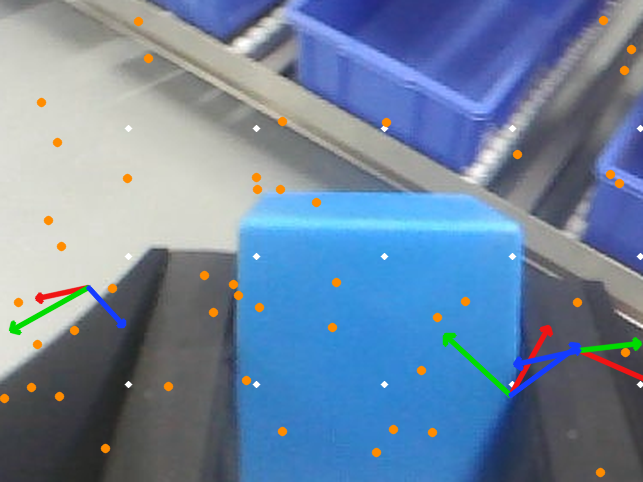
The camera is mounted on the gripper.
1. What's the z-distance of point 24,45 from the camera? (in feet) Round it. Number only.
5
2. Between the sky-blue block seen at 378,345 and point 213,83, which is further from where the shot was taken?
point 213,83
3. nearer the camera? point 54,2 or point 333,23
point 333,23
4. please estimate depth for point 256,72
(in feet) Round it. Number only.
4
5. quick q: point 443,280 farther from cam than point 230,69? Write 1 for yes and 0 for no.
0
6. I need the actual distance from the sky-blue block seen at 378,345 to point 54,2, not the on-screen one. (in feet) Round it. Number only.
6
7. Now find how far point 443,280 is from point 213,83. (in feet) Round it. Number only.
5
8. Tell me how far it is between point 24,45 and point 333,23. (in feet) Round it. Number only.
2
